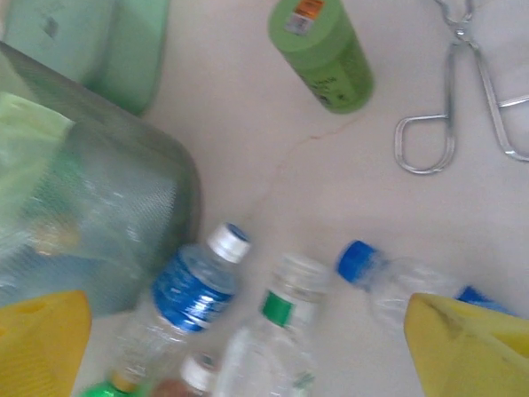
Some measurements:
If an outpainting tool extended the scene outward past the blue-labelled bottle near column 186, row 290, away from the blue-capped bottle near column 387, row 281, which border would grow, left or right?
Answer:
Left
Drawing a vertical line through the blue-capped bottle near column 387, row 281, how many of the blue-labelled bottle near column 186, row 290 and the blue-capped bottle near column 387, row 281 lie strictly to its right in the picture: one or none?
Answer:
None
